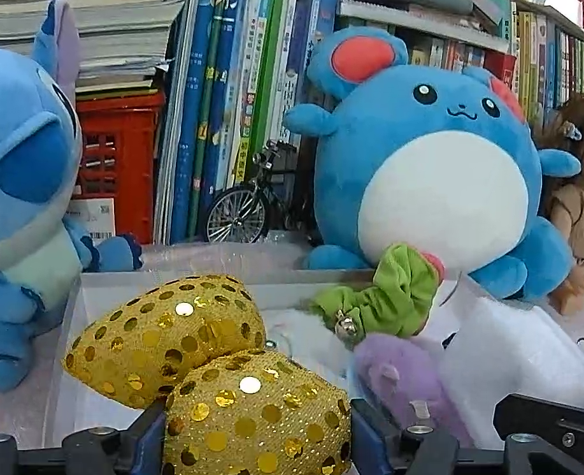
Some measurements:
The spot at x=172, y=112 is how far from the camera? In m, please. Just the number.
0.382
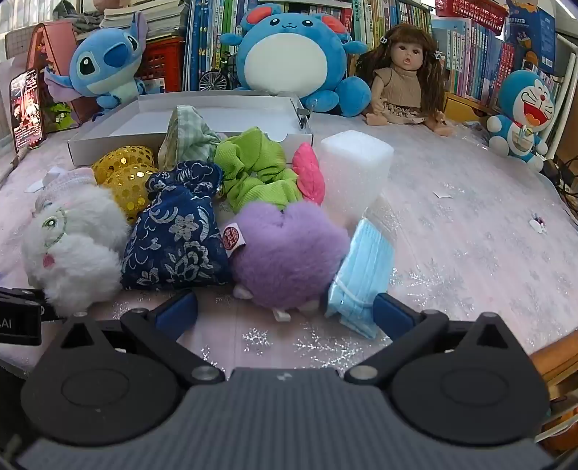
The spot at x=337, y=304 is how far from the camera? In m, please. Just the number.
0.140
